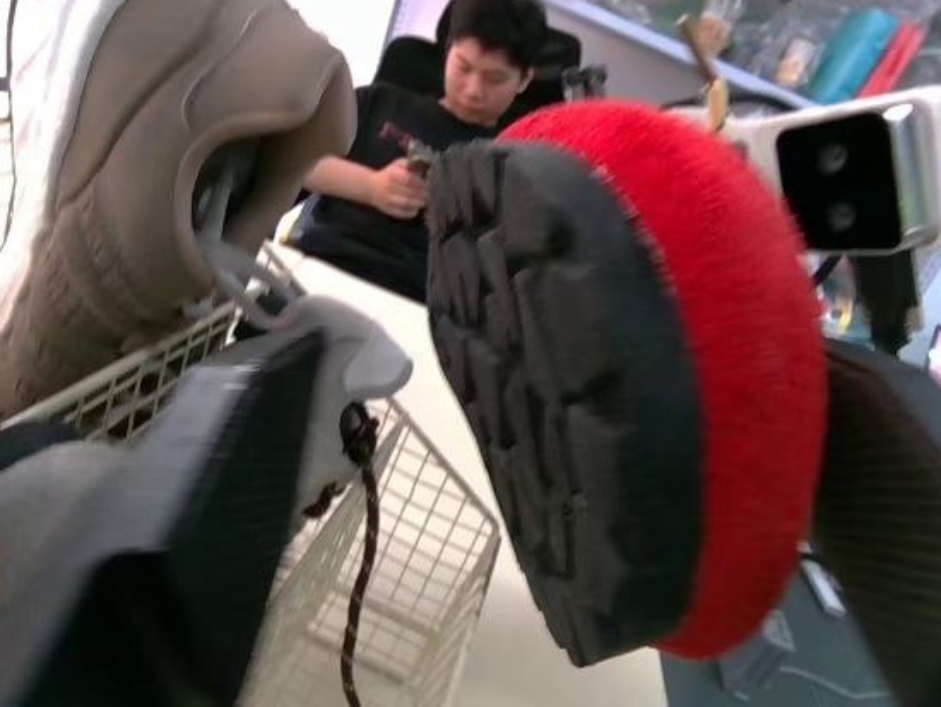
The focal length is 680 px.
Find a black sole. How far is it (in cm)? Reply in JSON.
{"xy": [565, 356], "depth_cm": 7.4}
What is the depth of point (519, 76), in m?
1.273
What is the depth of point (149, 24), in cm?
20.0
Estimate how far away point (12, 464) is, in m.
0.151
